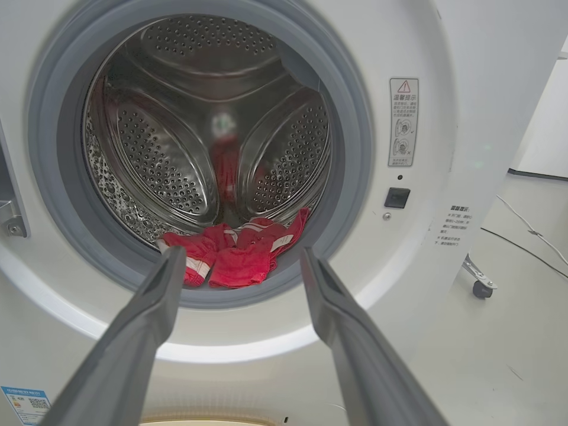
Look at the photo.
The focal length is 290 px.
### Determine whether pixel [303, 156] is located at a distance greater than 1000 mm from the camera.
no

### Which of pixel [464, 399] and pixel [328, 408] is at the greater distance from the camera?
Pixel [464, 399], it's more distant.

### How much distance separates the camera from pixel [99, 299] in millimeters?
It's about 320 mm away.

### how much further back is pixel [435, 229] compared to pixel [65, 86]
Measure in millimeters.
By about 87 mm.

